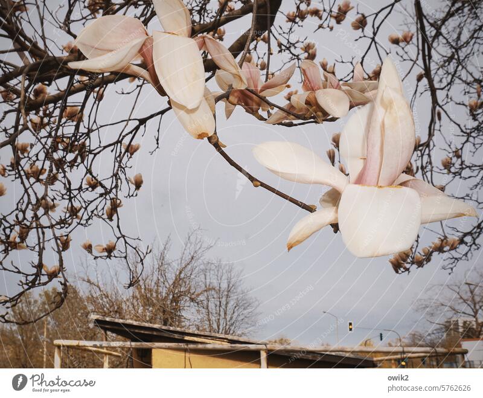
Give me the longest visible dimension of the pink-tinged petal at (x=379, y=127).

roughly 93 mm

